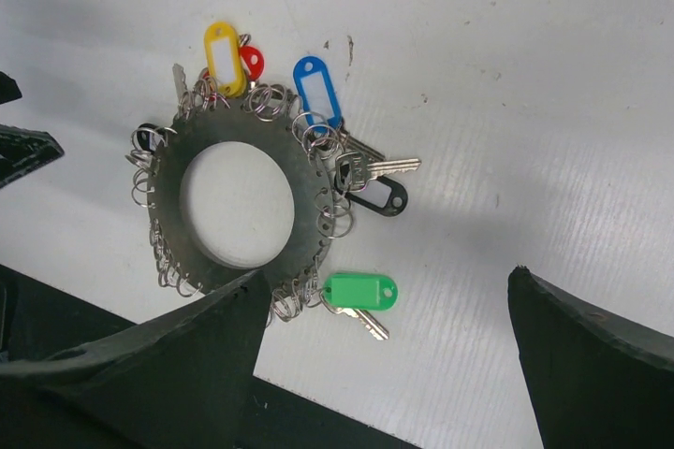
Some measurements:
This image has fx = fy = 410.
Operator: If the picture were flipped upside down, would the green tag near x=356, y=290 be above the blue tag near x=312, y=75?
Robot: Yes.
Operator: If the arm carries something sideways from the green tag near x=356, y=290 to the yellow tag near x=220, y=39, which direction does it move across the picture, left or right?
Robot: Left.
Operator: Which direction in the picture, right or left, would the yellow tag near x=220, y=39 travel if it were pushed directly away from the gripper?
Robot: Left.
Operator: Suppose you tipped the photo onto its side so its top edge faced right. Which of the green tag near x=356, y=290 or the blue tag near x=312, y=75 would sit nearer the left edge?
Robot: The green tag.
